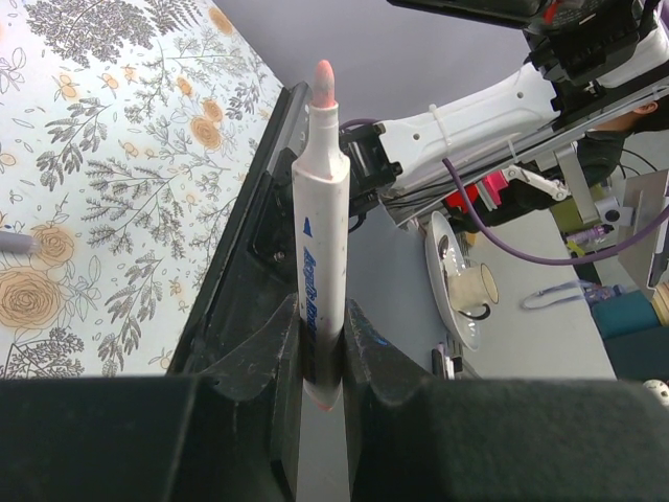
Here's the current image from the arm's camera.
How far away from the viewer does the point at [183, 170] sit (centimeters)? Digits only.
40.2

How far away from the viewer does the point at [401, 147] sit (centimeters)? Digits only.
42.6

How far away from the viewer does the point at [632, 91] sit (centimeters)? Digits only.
39.2

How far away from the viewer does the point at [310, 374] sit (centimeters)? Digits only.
12.3

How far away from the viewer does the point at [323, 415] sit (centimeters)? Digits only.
43.8

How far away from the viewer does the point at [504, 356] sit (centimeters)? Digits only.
228.0

